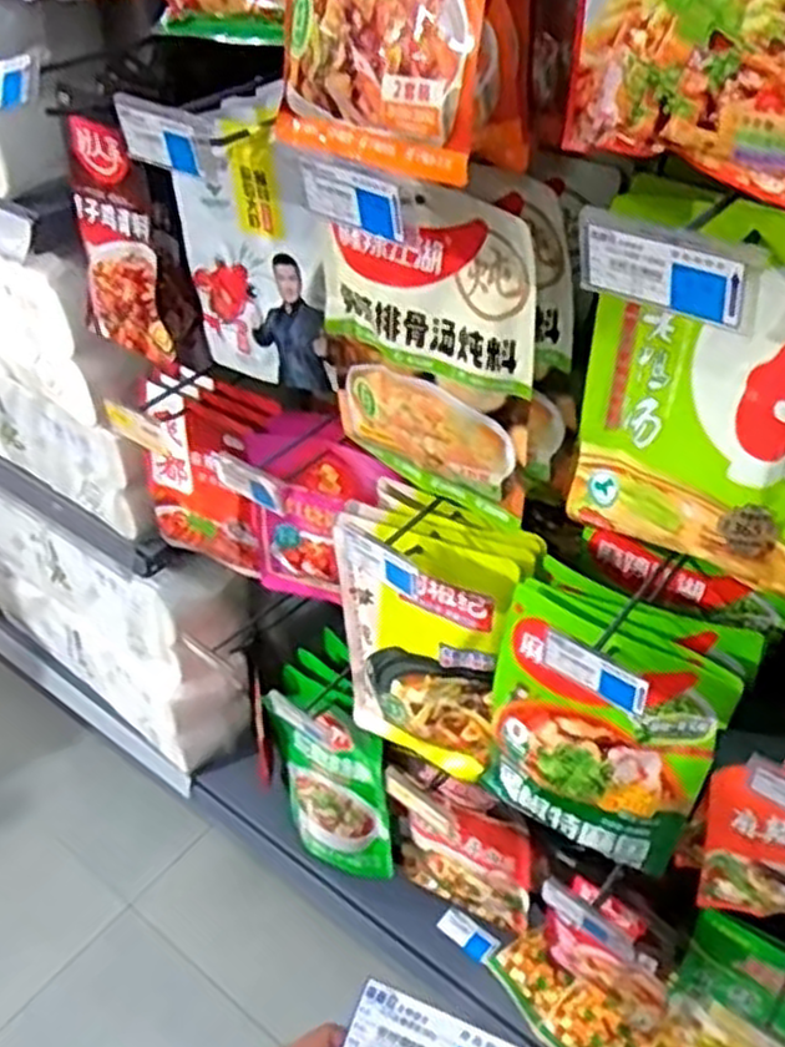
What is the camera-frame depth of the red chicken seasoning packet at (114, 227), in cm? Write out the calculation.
Edge pixels: (98, 120), (137, 355)
Physical span across the view ≈ 22.9 cm
Span in the image = √((137 - 98)² + (355 - 120)²) = 238 px
Focal length ≈ 910 px
Depth = focal length · physical span / span in the image = 910 · 22.9 / 238 = 87.6 cm
